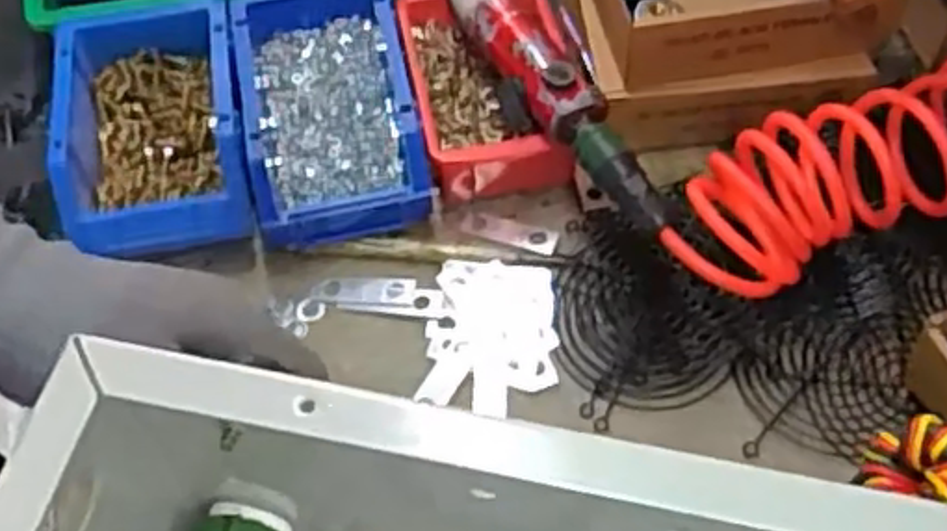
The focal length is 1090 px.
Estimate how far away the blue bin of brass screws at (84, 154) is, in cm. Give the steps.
Opposite edges: (150, 8), (150, 257)
True span ≈ 15.2 cm
Span in pixels = 257 - 8 = 249 px
Distance = focal length × true span / span in pixels = 1090 × 15.2 / 249 = 66.5 cm
